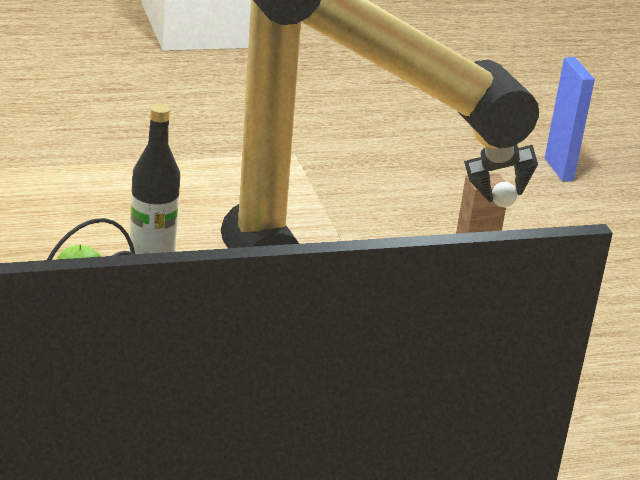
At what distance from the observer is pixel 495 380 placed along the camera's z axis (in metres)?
2.005

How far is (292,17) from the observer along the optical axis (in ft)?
7.891

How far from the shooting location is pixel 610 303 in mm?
4225

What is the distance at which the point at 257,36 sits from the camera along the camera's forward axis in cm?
244.3

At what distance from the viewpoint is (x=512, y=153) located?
2.677 meters

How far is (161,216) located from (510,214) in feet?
6.675

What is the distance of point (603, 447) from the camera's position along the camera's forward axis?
372.4cm

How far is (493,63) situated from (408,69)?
167 mm

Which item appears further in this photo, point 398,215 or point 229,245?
point 398,215

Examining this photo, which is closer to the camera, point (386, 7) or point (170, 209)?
point (170, 209)

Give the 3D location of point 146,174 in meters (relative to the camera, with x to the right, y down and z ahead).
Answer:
(-0.271, -0.102, 2.634)

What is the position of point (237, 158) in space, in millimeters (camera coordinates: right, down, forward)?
(-152, -150, 3112)

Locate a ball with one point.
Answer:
[504, 194]

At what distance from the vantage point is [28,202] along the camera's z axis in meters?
2.906

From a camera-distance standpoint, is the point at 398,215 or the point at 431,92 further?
the point at 398,215

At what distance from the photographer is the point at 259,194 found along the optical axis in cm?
257.6

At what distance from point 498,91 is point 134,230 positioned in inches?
24.65

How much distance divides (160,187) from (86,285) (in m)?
0.875
